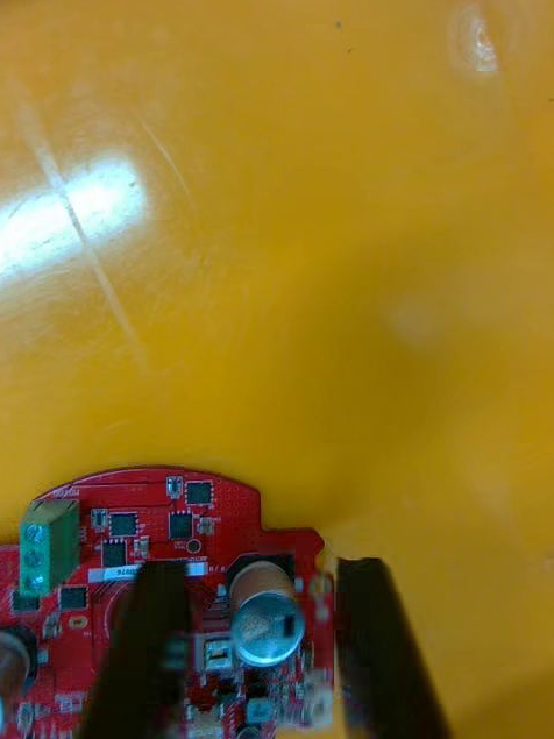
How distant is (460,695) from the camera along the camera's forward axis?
138 millimetres

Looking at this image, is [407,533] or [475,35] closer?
[475,35]

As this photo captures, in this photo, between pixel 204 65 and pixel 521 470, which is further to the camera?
pixel 521 470

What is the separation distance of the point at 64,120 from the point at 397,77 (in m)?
0.074

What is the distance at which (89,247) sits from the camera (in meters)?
0.100

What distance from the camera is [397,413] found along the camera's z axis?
118 mm

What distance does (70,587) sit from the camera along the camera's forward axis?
109 mm

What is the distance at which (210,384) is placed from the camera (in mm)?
110

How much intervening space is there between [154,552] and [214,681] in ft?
0.117

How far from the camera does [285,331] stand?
11.0cm

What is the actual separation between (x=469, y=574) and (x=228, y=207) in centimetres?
11.8

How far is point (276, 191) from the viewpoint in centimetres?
10.3

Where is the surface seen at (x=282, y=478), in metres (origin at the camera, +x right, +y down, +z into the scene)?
(0.001, 0.028, 0.117)

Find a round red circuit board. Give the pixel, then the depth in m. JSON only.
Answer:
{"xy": [127, 520], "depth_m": 0.110}

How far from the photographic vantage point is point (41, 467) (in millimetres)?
109

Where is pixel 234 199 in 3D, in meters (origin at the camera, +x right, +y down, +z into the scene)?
(-0.010, -0.038, 0.102)

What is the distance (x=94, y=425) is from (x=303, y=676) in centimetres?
8.2
